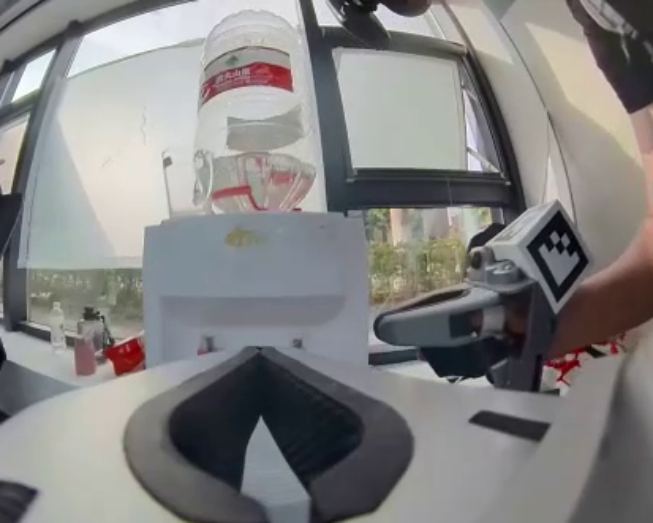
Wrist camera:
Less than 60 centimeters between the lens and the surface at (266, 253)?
yes
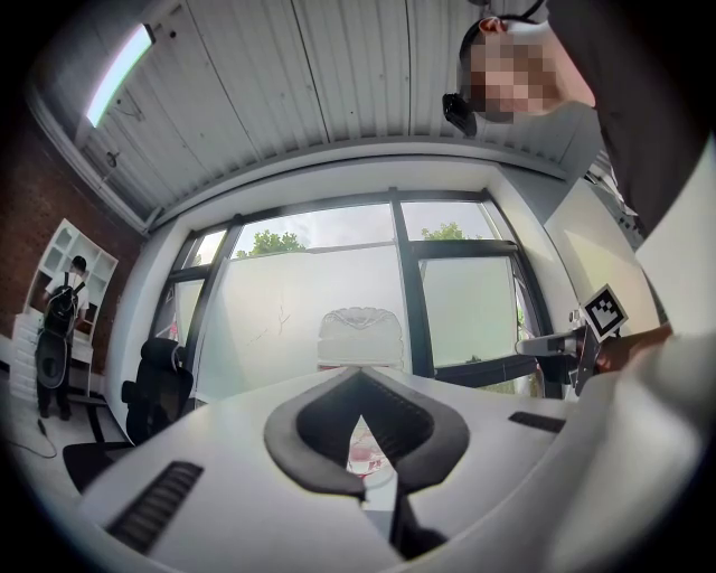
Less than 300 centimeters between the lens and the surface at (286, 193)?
yes
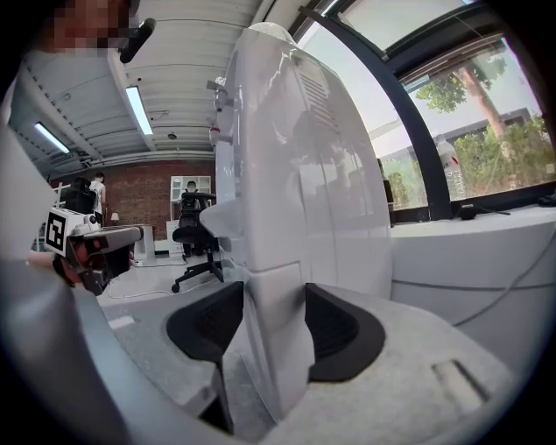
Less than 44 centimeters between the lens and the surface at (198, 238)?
no
